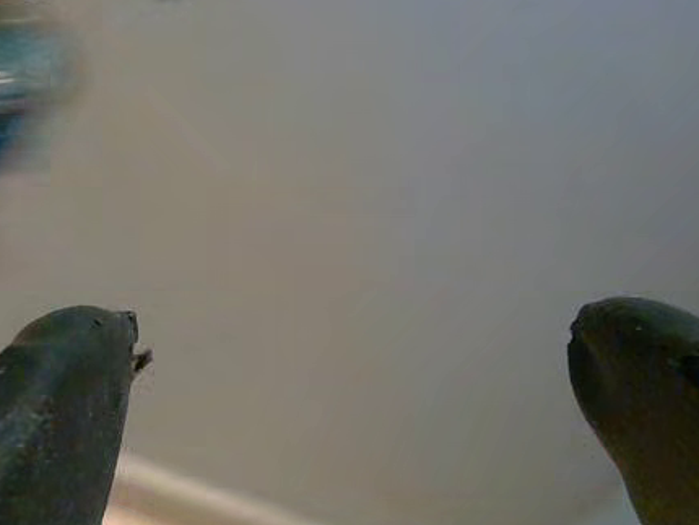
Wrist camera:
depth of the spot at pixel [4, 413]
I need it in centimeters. About 6.3 centimeters.
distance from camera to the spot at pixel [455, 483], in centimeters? About 79.6 centimeters from the camera.
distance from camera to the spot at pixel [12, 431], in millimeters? I'd estimate 62 millimeters.
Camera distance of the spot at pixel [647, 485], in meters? I'd estimate 0.085 meters.
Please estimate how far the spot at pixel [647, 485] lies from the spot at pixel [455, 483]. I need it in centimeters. About 75.3 centimeters, straight-line.
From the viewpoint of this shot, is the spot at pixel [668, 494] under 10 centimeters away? Yep.
